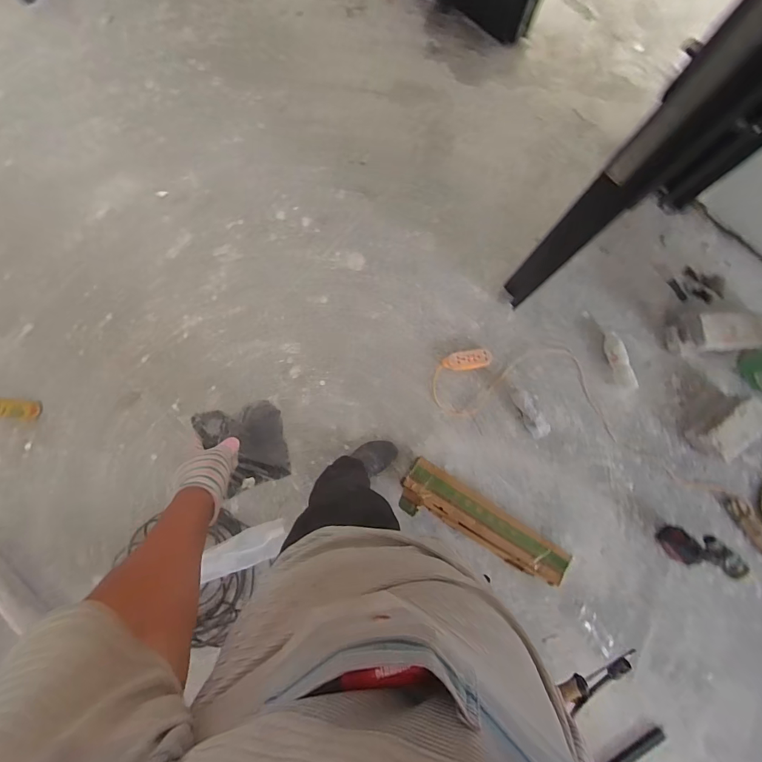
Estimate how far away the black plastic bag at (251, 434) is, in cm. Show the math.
Edge pixels: (204, 411), (235, 495)
Real size ≈ 15.7 cm
Size in the image = √((235 - 204)² + (495 - 411)²) = 90 px
Focal length ≈ 410 px
Distance from the camera = focal length × real size / size in the image = 410 × 15.7 / 90 = 71.5 cm
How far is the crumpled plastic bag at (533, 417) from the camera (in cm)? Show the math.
Edge pixels: (515, 388), (544, 437)
Real size ≈ 20.3 cm
Size in the image = √((544 - 515)² + (437 - 388)²) = 57 px
Distance from the camera = focal length × real size / size in the image = 410 × 20.3 / 57 = 146.0 cm
